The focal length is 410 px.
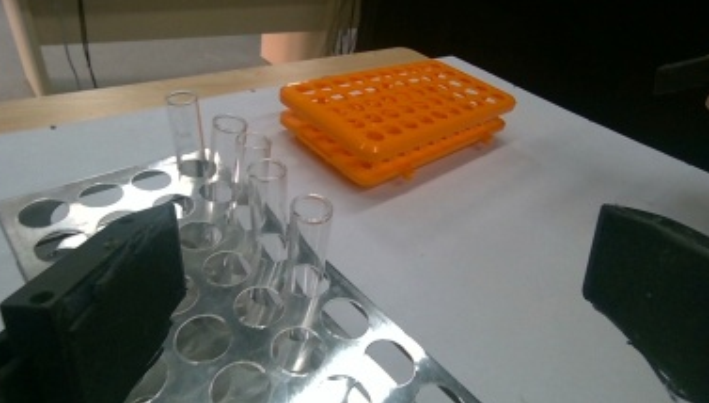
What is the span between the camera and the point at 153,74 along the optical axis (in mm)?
1933

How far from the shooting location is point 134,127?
36.3 centimetres

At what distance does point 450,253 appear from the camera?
311 mm

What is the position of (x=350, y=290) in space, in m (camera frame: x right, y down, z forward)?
(-0.002, 0.037, 0.170)

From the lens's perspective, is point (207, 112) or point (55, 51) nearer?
point (207, 112)

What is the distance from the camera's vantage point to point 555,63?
1.170m

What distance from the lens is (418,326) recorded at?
25.1 centimetres

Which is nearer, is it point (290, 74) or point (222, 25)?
point (290, 74)

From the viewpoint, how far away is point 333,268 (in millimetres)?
178

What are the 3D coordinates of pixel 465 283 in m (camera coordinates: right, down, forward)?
(0.078, 0.058, 0.289)

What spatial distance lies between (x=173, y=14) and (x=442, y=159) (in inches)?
55.40

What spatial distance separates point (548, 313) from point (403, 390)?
0.183 m

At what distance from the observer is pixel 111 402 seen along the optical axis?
0.063 meters

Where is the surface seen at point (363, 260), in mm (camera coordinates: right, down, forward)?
(6, 42, 287)

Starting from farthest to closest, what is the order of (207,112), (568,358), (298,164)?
1. (207,112)
2. (298,164)
3. (568,358)

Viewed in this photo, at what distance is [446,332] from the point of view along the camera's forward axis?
0.251 metres

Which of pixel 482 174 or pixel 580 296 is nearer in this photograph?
pixel 580 296

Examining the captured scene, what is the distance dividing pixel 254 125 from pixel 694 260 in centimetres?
38.0

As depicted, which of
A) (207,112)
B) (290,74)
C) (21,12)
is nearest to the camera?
(207,112)

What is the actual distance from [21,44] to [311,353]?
174.8cm

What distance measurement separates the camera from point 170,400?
12.0 cm

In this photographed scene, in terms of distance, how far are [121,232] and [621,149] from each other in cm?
59.7
